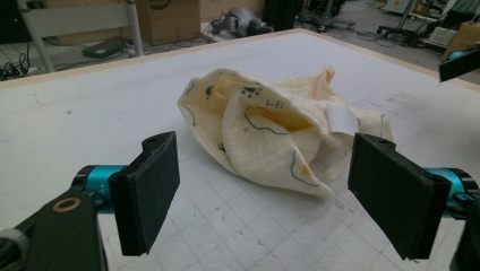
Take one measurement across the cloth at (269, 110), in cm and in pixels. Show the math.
Real size ≈ 13.3 cm
Edge pixels: (223, 68), (338, 172)
Apparent size = √((338 − 223)² + (172 − 68)²) = 155 px
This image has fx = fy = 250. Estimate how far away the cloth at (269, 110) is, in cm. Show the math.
Depth = focal length × real size / apparent size = 250 × 13.3 / 155 = 21.5 cm
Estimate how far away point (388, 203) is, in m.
0.08
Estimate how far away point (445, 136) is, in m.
0.28
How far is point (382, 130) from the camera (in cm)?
23.2
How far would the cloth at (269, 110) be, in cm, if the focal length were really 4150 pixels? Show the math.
Depth = focal length × real size / apparent size = 4150 × 13.3 / 155 = 356.1 cm
